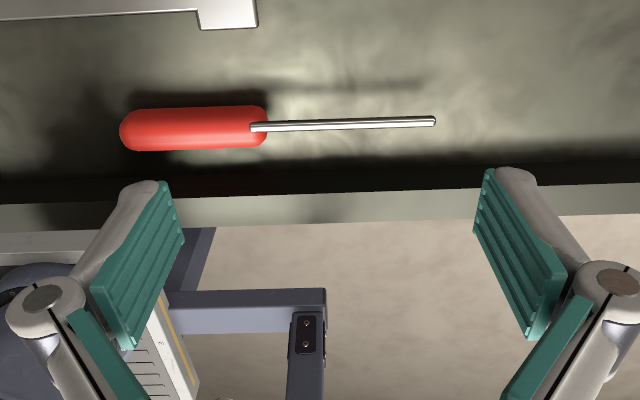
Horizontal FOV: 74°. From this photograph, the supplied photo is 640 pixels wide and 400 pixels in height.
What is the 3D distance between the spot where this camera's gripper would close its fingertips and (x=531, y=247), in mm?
61

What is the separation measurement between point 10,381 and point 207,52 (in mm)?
312

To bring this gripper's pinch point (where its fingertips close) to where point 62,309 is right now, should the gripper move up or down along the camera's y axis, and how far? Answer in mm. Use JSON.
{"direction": "down", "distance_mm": 22}

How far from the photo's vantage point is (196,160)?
1.537ft

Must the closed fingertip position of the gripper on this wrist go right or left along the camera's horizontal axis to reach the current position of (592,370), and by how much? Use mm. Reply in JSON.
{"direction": "right", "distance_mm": 50}

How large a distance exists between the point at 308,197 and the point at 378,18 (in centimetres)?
18.3

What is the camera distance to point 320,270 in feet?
5.81

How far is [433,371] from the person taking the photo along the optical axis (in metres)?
2.20

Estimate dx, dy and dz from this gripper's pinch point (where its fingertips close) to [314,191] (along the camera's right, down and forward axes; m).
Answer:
(-0.007, -0.010, 0.306)

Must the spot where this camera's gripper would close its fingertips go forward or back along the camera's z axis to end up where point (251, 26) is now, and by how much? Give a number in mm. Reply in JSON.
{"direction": "forward", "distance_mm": 240}

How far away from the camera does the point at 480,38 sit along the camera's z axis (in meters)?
0.39

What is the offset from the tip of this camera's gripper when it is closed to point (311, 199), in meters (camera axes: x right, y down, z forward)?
(-0.011, -0.002, 0.306)

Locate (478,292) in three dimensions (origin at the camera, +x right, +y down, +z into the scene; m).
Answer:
(0.689, 0.402, 1.841)

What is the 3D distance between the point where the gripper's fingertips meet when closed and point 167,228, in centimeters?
5.0

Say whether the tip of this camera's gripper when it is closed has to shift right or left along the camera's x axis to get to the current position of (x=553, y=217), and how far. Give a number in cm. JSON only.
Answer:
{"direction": "right", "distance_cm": 5.7}

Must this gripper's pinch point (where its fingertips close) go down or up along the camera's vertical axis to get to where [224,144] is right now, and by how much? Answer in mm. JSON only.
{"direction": "up", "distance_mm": 55}

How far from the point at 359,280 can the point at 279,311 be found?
140.1 centimetres

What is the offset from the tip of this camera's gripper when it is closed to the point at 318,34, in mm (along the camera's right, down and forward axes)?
(-3, -153, 251)

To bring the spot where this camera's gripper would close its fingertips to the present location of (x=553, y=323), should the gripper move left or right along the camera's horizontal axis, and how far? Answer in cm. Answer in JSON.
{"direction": "right", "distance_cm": 4.5}

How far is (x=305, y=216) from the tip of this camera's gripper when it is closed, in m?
0.32
